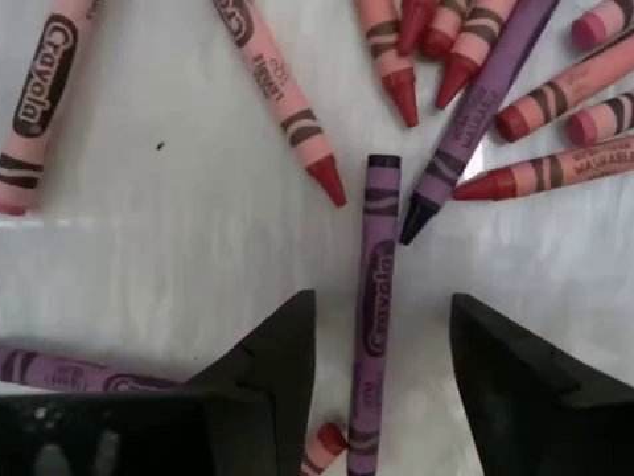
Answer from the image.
what is distance of the surface at (x=12, y=349) to the camera
In centimetres, please. Tell me briefly. -> It's 10.7 centimeters away.
How long would a straight line from the surface at (x=48, y=351) to the surface at (x=12, y=349) be? In centimetres, please. Tell me briefly. -> Looks like 0.9 centimeters.
For the log: distance between the surface at (x=79, y=306) and the surface at (x=441, y=435)? In centimetres, please. Tell me briefly. -> Looks like 9.3 centimeters.
Find the distance between the surface at (x=48, y=351) and the camera. In centimetres, please. Tell me briefly. -> Somewhere near 10.7 centimeters.
I want to know how far the surface at (x=118, y=349) is from the camera. In centimetres, please. Tell me briefly. -> 10.5 centimeters, roughly.
In this photo, does the surface at (x=79, y=306) lie less than 25 centimeters from the point the shot was taken from? -> Yes.
